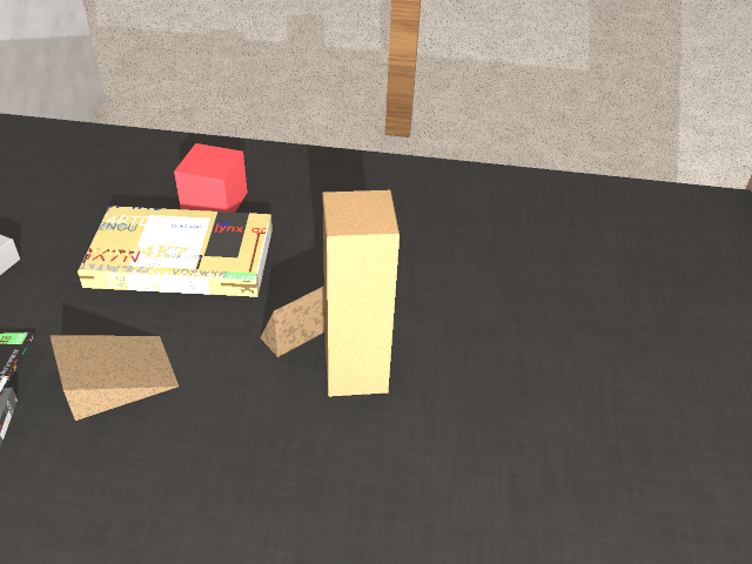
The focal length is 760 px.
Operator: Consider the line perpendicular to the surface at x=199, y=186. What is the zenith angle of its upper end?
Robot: 90°
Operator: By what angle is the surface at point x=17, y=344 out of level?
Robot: 12°
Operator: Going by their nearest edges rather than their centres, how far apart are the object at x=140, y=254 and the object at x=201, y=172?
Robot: 1 cm
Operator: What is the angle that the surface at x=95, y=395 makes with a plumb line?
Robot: 1°
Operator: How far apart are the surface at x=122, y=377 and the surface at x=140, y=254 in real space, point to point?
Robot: 13 cm
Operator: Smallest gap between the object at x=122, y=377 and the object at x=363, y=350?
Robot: 10 cm
